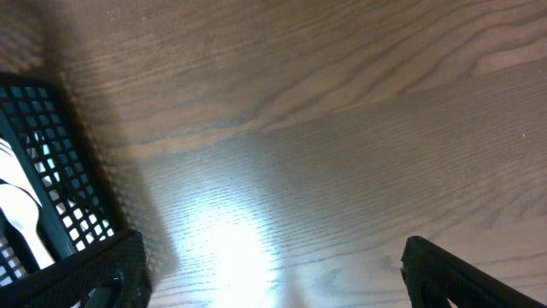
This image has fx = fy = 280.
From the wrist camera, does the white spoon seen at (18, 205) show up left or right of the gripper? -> left
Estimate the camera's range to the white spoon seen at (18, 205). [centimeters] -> 29 centimeters
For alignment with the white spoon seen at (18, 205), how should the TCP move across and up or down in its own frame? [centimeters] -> 26 centimeters to the left / 10 centimeters down
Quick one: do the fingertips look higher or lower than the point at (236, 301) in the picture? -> higher
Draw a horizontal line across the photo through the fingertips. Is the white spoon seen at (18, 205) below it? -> no
